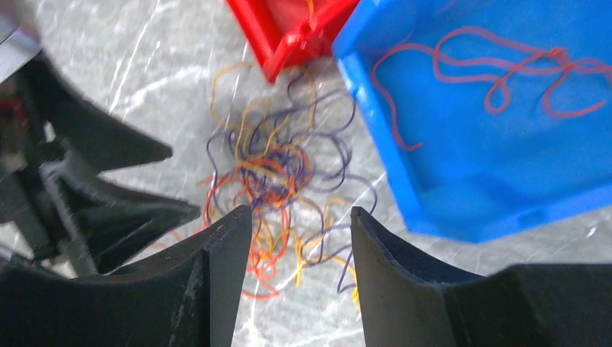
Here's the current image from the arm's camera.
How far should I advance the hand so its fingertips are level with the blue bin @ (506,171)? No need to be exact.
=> 7 cm more.
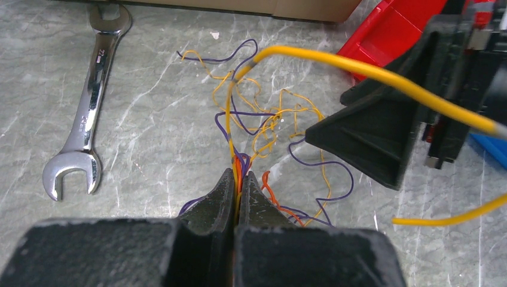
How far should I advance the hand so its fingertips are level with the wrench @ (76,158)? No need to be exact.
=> 6 cm more.
